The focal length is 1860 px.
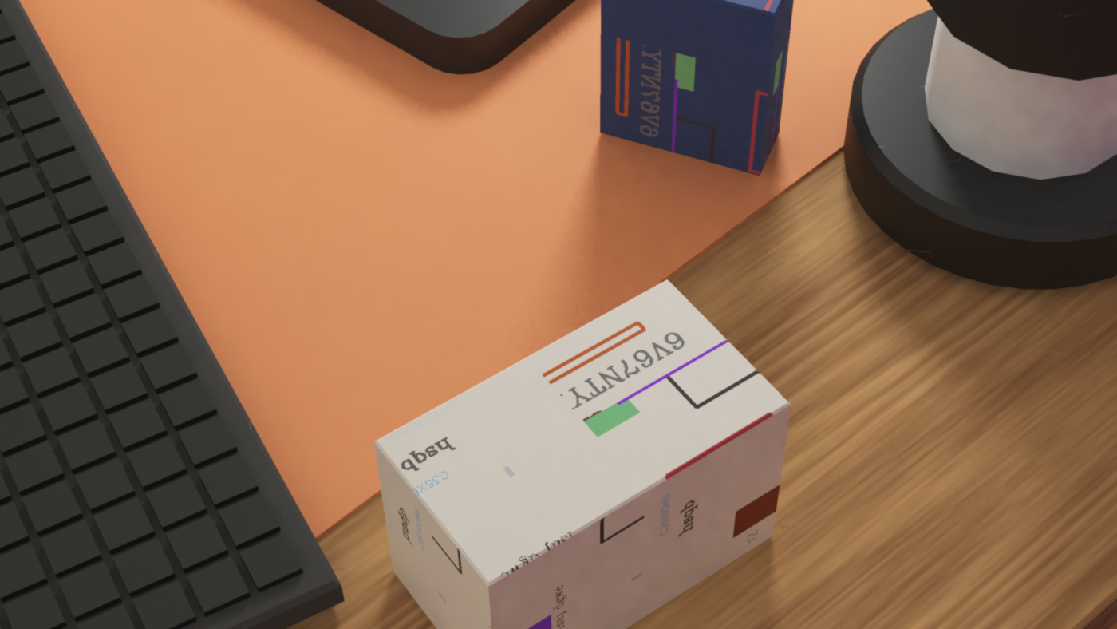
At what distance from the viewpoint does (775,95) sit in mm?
739

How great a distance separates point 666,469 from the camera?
1.879ft

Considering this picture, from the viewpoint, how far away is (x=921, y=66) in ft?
2.449

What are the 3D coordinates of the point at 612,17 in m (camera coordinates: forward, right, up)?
(0.723, 0.021, 0.115)

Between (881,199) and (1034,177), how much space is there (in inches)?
2.29

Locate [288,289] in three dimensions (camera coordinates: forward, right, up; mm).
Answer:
(721, -105, 10)

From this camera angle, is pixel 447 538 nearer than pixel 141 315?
Yes

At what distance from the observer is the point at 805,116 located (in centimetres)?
77.9

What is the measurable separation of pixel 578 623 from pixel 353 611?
0.269 feet

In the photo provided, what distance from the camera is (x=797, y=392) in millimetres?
688

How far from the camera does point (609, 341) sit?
1.986 ft

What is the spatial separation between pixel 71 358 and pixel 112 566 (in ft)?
0.309

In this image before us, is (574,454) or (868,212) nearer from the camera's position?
(574,454)

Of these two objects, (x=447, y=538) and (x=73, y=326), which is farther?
(x=73, y=326)

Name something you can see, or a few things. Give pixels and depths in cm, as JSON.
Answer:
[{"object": "box", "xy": [587, 476], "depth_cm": 57.1}]

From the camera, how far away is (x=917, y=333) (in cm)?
70.5

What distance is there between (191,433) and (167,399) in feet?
0.060

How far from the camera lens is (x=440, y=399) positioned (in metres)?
0.686
